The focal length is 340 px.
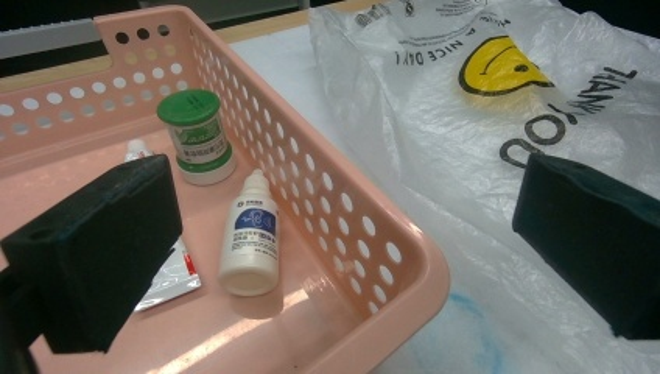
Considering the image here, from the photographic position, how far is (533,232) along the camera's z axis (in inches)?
3.12

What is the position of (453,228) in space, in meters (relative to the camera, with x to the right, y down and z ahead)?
(0.081, 0.027, 0.221)

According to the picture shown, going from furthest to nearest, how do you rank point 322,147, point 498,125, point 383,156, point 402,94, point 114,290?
point 402,94 > point 498,125 > point 383,156 > point 322,147 > point 114,290

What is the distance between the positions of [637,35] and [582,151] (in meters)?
0.233

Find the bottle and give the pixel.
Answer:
[251, 240]

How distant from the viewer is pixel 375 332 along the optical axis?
0.093 meters

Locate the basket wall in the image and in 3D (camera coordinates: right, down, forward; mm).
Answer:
(403, 257), at (27, 26, 123)

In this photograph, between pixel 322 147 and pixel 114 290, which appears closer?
pixel 114 290

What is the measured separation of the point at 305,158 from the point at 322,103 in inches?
6.74

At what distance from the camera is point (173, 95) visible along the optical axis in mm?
222

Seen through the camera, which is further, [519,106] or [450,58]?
[450,58]

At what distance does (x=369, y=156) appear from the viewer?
26.8cm

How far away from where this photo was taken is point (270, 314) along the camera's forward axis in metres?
0.180

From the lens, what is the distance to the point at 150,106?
29.2cm

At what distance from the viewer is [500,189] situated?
0.804ft

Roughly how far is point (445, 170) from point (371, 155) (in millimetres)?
58

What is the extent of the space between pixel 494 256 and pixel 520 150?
0.376 ft

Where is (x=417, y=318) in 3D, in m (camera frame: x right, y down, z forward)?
(0.025, 0.038, 0.097)

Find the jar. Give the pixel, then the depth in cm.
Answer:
[196, 136], 21.4 cm

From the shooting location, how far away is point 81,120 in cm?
26.9
